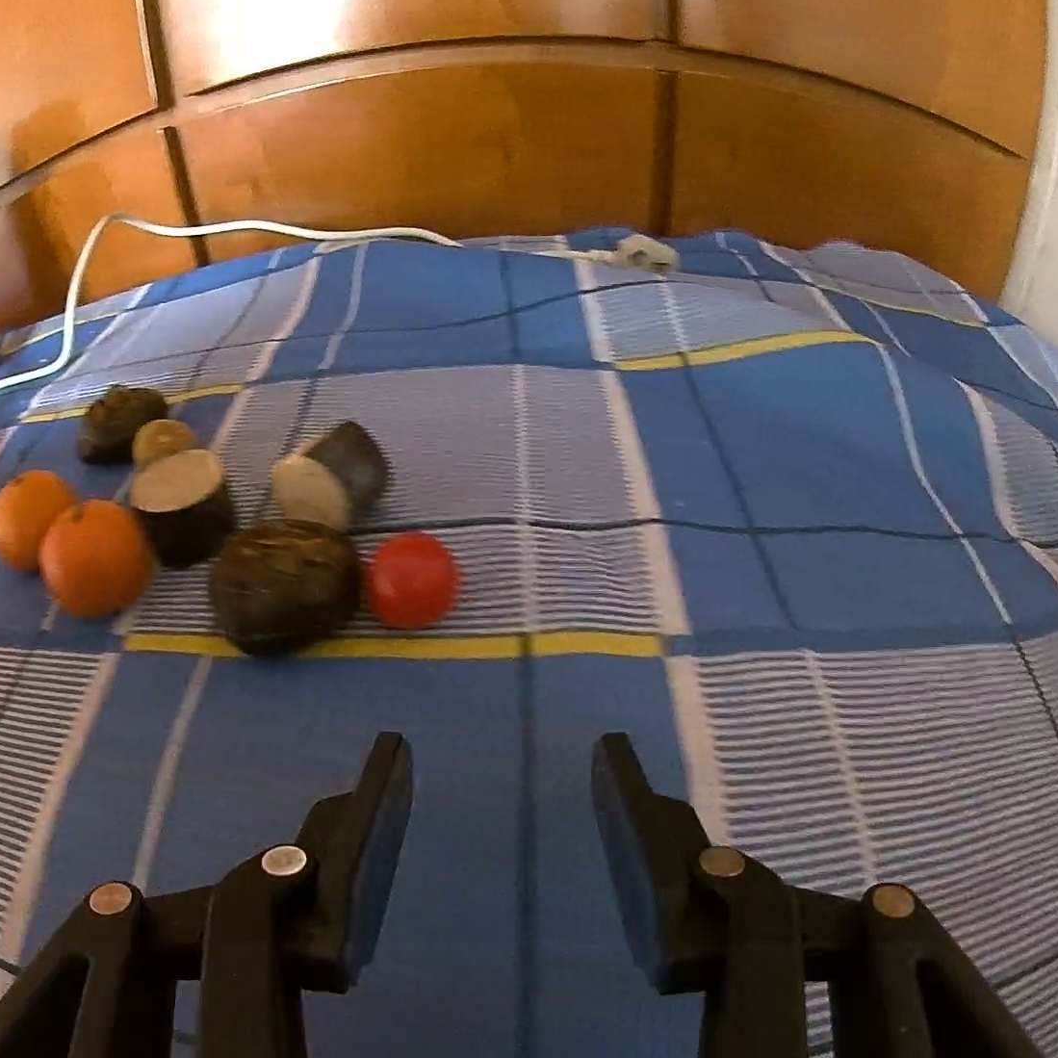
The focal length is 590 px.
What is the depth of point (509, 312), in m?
0.282
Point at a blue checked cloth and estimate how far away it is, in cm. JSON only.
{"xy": [896, 598], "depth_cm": 16.3}
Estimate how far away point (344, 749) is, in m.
0.139
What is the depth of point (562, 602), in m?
0.167
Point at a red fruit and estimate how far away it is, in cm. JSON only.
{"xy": [415, 576], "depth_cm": 15.3}
